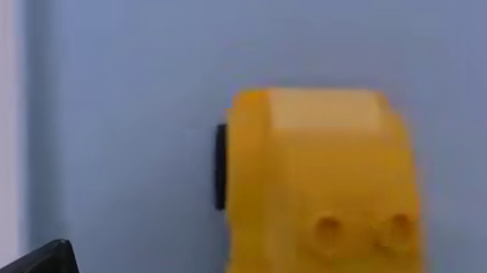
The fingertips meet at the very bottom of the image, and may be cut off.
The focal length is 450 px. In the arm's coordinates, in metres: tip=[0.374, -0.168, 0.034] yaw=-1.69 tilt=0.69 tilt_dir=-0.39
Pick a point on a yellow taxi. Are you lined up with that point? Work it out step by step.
Yellow taxi: pixel (324, 243)
Where the gripper would land if it went straight down: (283, 251)
Offset right in the picture ≈ 0.010 m
Offset up in the picture ≈ 0.002 m
Picture right, in the arm's axes = (cos(yaw), sin(yaw)) = (cos(-1.69), sin(-1.69)) = (-0.119, -0.993)
Picture up, in the arm's axes = (-sin(yaw), cos(yaw)) = (0.993, -0.119)
Move = offset right * picture right + offset up * picture up = 0.010 * (-0.119, -0.993) + 0.002 * (0.993, -0.119) = (0.001, -0.010) m
Goal = tip + move = (0.374, -0.168) + (0.001, -0.010) = (0.375, -0.178) m
Distance to move = sqrt(0.001^2 + (-0.010)^2) = 0.010 m
Lined up (within 0.02 m)? 0.010 < 0.02, so yes
